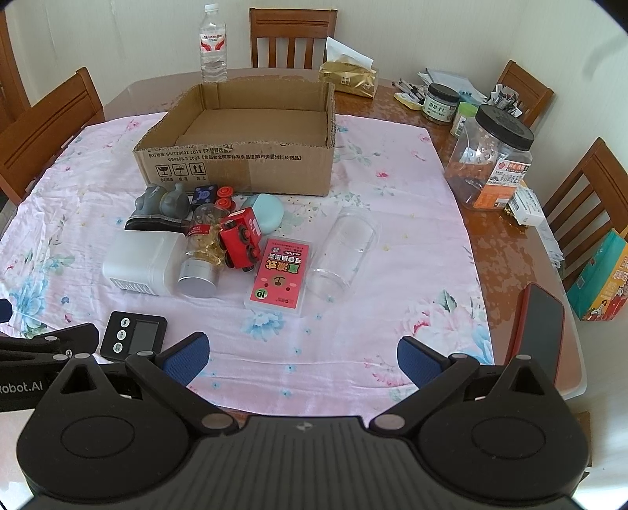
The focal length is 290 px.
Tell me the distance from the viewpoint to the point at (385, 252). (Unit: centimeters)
32.4
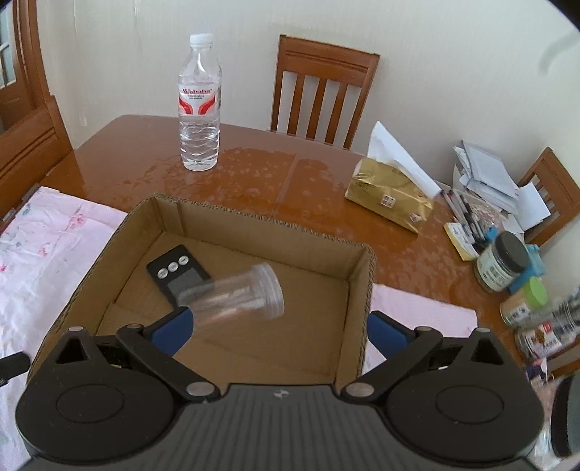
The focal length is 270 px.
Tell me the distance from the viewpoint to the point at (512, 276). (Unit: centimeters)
28.7
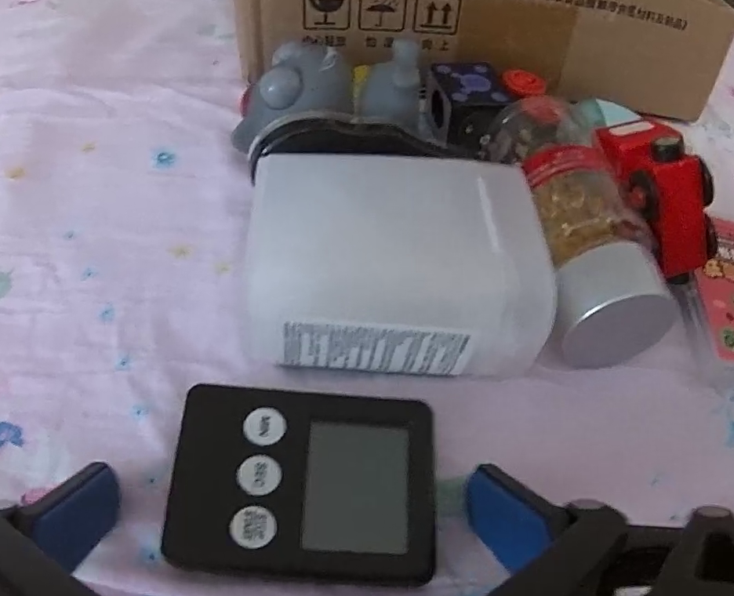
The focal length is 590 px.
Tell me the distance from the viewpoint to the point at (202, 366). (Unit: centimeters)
16.8
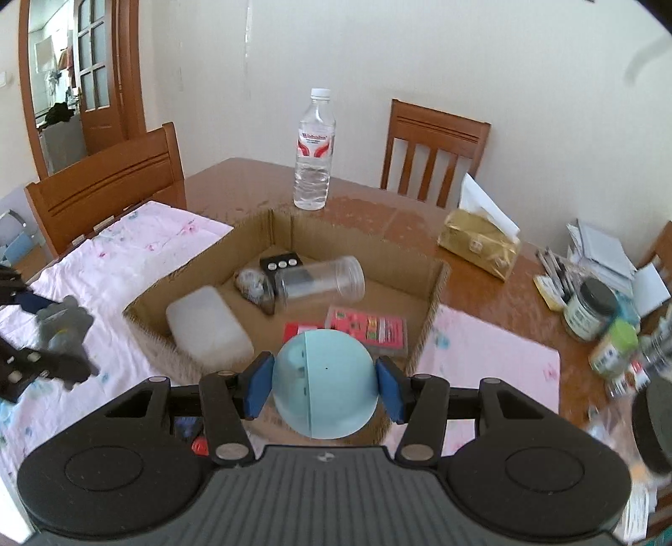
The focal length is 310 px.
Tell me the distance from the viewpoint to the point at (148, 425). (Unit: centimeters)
5.8
